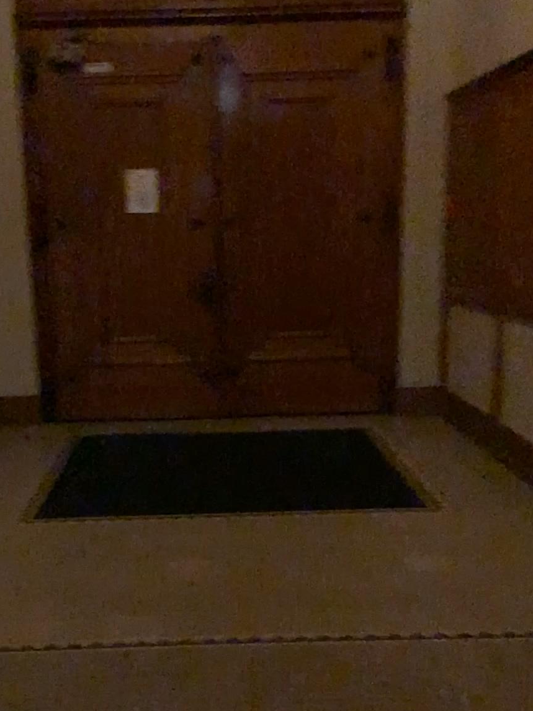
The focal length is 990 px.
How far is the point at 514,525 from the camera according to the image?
4.65 meters

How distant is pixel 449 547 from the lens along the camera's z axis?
4.32 metres

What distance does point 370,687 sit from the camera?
3.00m

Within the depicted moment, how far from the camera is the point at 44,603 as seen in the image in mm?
3701

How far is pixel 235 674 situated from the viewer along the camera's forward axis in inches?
122

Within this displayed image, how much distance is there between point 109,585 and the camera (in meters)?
3.90

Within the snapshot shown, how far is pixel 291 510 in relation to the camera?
4894mm

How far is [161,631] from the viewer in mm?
3439
